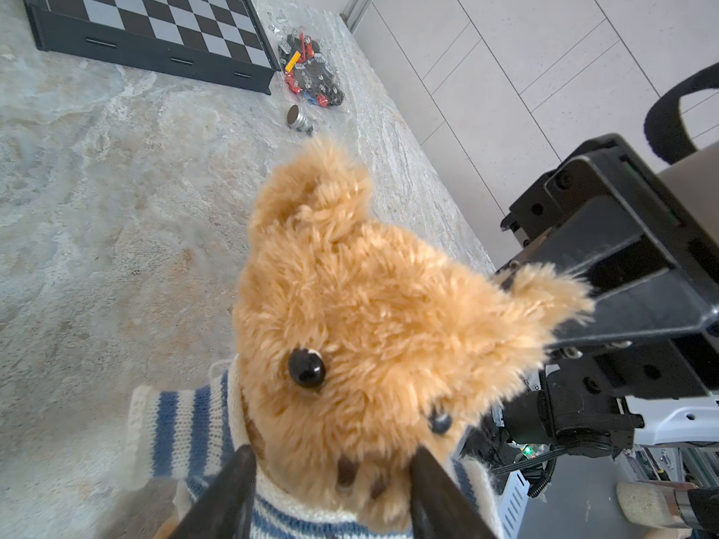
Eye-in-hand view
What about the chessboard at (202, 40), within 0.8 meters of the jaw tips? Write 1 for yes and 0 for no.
1

